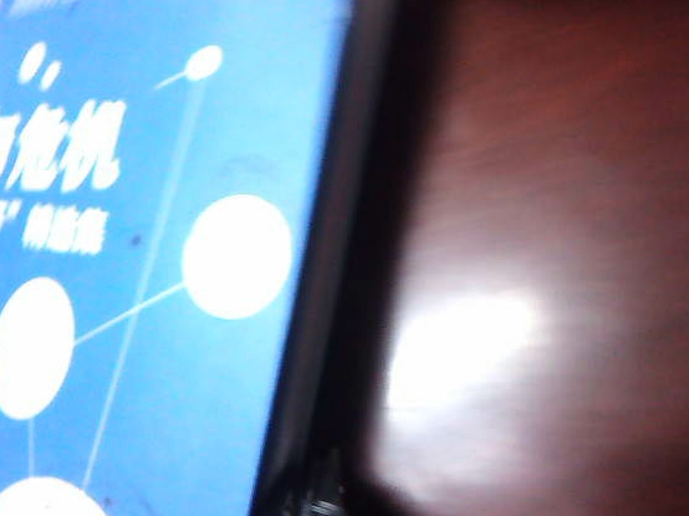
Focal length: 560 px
> Which one is farther, camera-wise: the spot at (126, 211) or the spot at (265, 376)?
The spot at (126, 211)
> Looking at this photo, what's the depth of the spot at (143, 504)? (in inches)
4.2 in
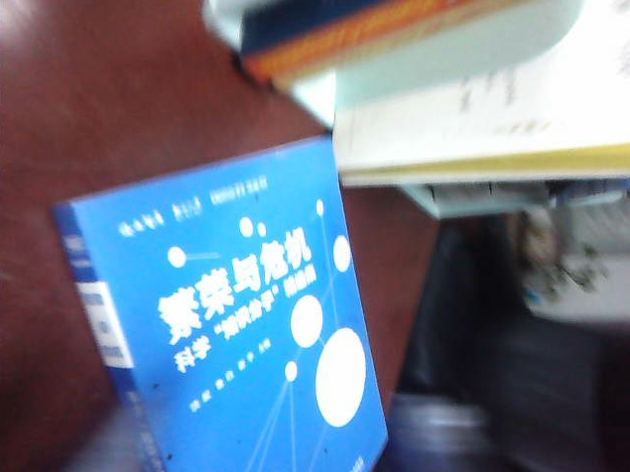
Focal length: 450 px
> Which one is farther, camera-wise: the spot at (211, 92) or the spot at (151, 180)?
The spot at (211, 92)
> Looking at this photo, what's the depth of the spot at (262, 216)? (in inches)
9.5 in
